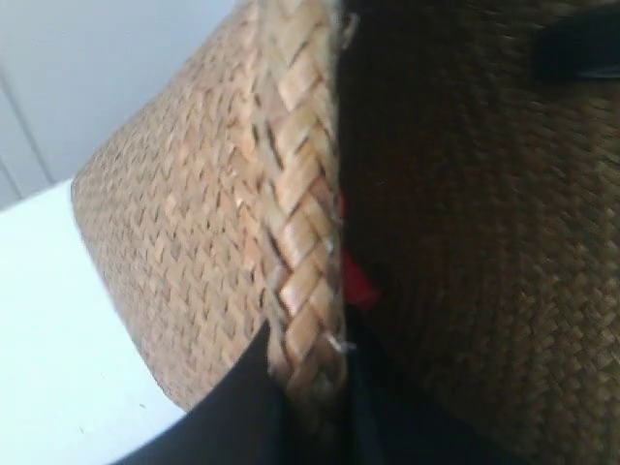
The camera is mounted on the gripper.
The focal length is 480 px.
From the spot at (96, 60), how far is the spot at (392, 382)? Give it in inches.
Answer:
Approximately 32.4 inches.
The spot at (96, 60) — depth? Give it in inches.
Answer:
I'd estimate 30.4 inches.
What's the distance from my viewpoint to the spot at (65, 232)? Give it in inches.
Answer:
Maybe 23.2 inches.
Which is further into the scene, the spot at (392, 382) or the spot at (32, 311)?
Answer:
I think the spot at (32, 311).
